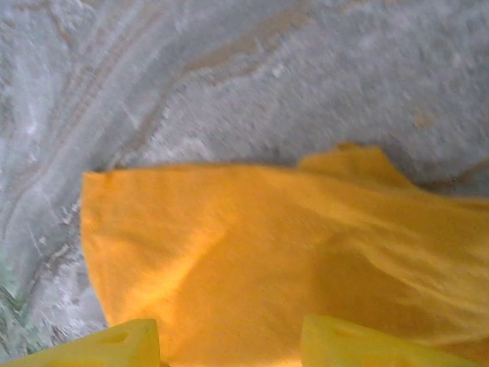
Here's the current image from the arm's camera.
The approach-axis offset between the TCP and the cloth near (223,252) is 0.03 m.
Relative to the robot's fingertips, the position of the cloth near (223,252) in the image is higher.
